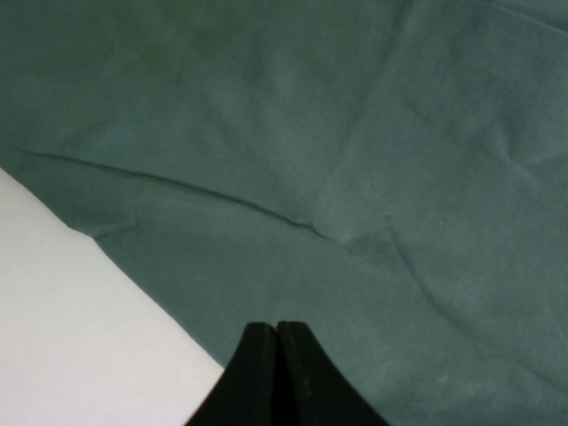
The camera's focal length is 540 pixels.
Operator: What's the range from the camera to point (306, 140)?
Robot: 0.22 metres
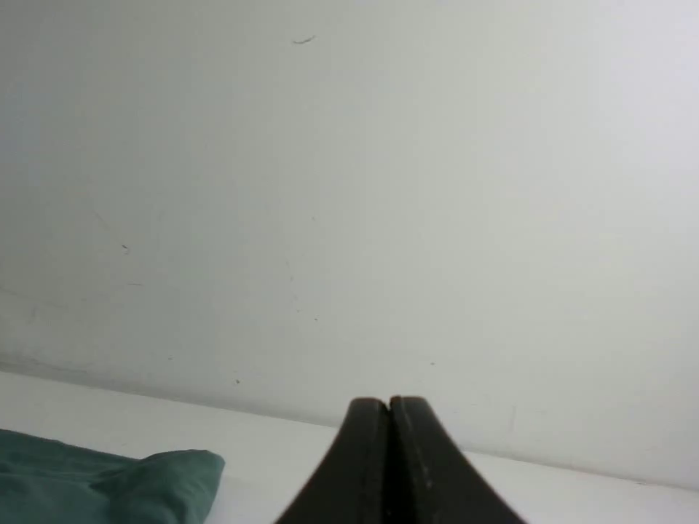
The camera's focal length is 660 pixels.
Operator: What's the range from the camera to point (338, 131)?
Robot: 0.73 metres
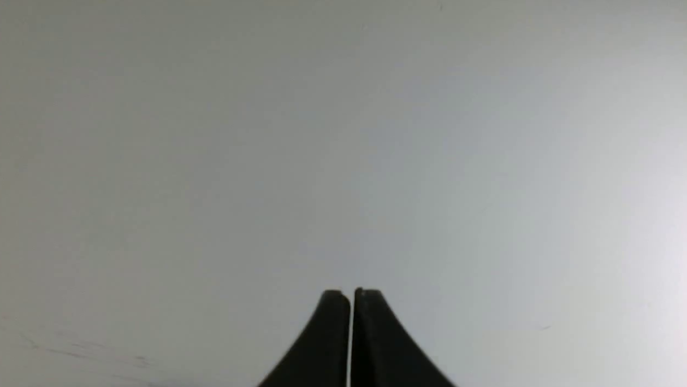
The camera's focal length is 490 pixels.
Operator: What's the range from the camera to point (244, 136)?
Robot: 0.35 metres
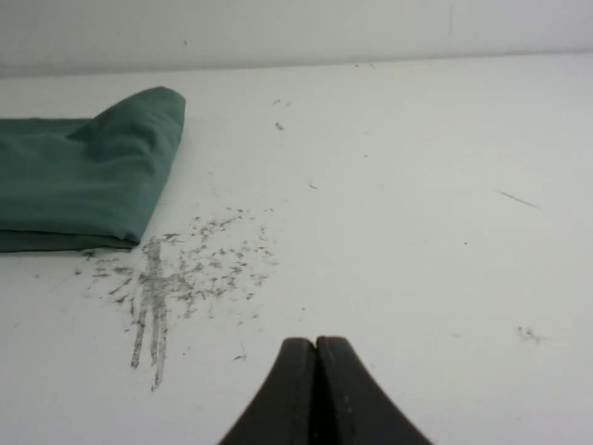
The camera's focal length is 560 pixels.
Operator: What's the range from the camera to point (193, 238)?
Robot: 0.41 metres
